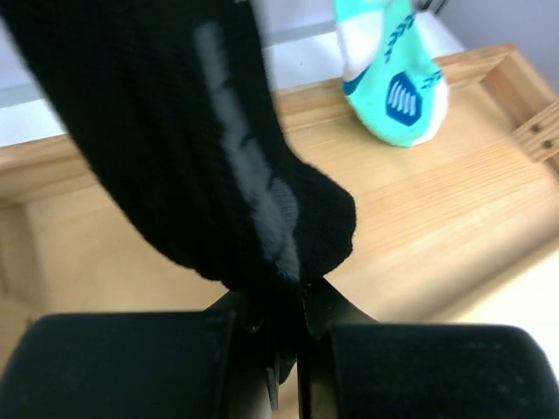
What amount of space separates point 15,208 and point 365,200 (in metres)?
0.277

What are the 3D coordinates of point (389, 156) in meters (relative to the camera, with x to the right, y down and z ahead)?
(0.107, -0.055, 0.348)

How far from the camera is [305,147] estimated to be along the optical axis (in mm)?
324

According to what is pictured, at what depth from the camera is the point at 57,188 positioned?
9.59 inches

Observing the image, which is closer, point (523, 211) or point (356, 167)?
point (356, 167)

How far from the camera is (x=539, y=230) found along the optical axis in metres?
0.357

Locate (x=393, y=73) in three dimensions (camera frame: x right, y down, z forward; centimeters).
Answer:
(9.9, -12.3, 30.6)

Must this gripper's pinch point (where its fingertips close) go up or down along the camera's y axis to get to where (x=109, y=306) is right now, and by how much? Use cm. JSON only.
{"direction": "down", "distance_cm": 4.7}

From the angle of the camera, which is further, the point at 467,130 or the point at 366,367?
the point at 467,130

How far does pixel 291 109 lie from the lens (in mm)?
303

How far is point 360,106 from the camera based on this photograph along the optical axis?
299mm

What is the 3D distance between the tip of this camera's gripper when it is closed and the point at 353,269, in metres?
0.151

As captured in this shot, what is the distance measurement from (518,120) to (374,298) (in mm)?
310

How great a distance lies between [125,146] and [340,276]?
0.244 metres

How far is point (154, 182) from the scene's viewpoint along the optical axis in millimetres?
61

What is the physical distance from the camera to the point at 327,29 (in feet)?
1.418

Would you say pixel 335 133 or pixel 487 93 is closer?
pixel 335 133

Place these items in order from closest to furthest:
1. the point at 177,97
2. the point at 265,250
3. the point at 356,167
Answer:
the point at 177,97, the point at 265,250, the point at 356,167

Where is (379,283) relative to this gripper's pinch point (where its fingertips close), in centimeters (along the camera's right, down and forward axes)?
(7.9, 4.2, 13.7)

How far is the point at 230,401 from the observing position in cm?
3.6

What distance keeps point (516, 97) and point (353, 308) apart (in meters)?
0.455

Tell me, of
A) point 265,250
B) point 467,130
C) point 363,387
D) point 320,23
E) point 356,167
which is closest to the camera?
point 363,387

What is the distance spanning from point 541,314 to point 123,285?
0.367 m

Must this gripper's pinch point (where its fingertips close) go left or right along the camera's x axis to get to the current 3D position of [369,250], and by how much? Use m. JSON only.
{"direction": "right", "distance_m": 0.074}

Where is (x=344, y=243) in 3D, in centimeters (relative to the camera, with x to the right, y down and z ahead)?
(2.1, 1.1, 11.7)

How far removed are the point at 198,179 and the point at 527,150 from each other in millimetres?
464

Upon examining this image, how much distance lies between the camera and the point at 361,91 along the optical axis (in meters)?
0.284
